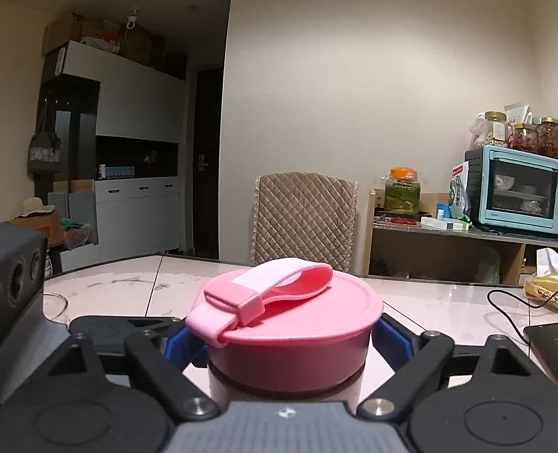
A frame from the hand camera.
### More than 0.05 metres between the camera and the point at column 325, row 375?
yes

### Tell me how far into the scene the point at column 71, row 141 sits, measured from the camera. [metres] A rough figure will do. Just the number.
2.0

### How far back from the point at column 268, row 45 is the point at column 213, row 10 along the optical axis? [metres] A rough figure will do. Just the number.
0.7

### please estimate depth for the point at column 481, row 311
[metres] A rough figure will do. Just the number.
0.4

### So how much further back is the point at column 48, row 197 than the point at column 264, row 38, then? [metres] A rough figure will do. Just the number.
0.7

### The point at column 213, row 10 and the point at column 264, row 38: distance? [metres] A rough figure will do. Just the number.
1.1

